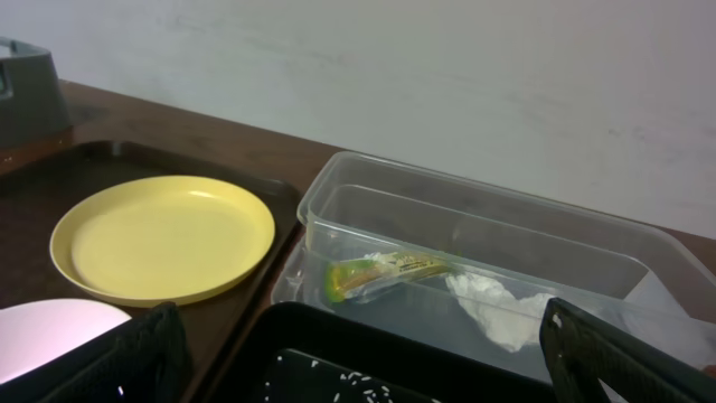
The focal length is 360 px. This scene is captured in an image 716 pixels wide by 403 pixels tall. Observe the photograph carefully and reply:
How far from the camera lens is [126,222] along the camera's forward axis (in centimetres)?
35.5

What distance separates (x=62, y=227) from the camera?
0.311m

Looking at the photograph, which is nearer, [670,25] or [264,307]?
[264,307]

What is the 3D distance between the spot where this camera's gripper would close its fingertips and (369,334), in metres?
0.172

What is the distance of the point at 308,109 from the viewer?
0.604 meters

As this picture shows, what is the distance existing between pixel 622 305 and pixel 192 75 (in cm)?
65.4

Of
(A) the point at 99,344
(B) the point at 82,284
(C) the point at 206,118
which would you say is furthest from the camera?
(C) the point at 206,118

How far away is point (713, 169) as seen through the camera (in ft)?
1.731

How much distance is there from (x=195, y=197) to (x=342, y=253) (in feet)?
0.720

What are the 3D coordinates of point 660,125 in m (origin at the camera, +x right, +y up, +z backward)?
(0.437, 0.106, -0.513)

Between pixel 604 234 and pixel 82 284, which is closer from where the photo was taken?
pixel 82 284

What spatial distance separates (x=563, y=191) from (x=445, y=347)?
0.417 m

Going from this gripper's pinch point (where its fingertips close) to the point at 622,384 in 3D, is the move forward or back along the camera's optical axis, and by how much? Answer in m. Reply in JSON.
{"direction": "back", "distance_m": 0.032}

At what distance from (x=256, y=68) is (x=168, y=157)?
0.216 meters

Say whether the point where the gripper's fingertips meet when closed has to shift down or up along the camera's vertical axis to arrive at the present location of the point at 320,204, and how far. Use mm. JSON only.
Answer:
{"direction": "up", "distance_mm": 31}

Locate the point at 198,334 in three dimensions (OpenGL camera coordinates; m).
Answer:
(-0.116, -0.100, -0.268)

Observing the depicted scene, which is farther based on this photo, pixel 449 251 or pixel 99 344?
pixel 449 251

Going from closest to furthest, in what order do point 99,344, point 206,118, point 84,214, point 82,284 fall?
point 99,344
point 82,284
point 84,214
point 206,118

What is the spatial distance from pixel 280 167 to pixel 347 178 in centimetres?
20.0

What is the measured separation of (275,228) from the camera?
1.275 feet

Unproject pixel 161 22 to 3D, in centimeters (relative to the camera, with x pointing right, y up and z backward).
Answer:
(-31.3, 28.7, -58.4)

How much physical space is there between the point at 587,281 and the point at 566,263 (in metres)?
0.029

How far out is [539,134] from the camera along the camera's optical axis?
0.551 m

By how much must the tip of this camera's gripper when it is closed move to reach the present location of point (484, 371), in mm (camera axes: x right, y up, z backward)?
(88, -80, -148)

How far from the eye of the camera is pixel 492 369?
0.243m

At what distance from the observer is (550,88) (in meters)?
0.518

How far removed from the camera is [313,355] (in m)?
0.272
